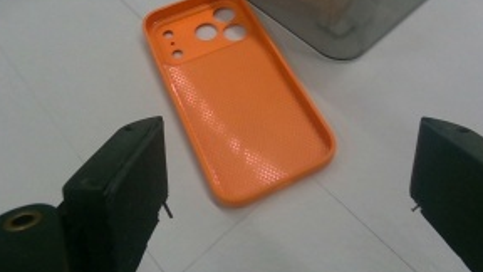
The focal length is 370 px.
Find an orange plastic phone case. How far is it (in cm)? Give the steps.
Location: (260, 135)
Opposite edges: (182, 117), (285, 65)
Apparent span = √((285 - 182)² + (117 - 65)²) = 115 px
Physical span ≈ 7.5 cm
Distance = focal length · physical span / apparent span = 370 · 7.5 / 115 = 24.1 cm
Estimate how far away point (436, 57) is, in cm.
24.8
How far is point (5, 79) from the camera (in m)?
0.253
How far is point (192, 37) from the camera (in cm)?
26.2
